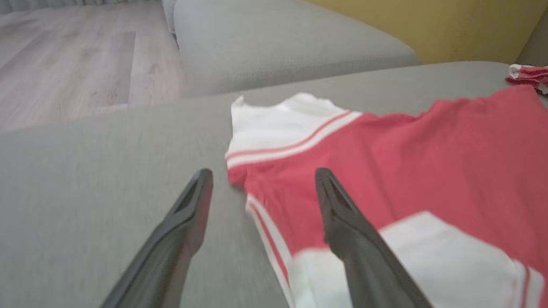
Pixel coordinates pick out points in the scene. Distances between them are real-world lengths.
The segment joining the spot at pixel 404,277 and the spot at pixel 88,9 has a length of 345 centimeters.
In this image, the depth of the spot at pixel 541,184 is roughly 22 centimeters.
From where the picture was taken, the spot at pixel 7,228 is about 17 centimeters away.
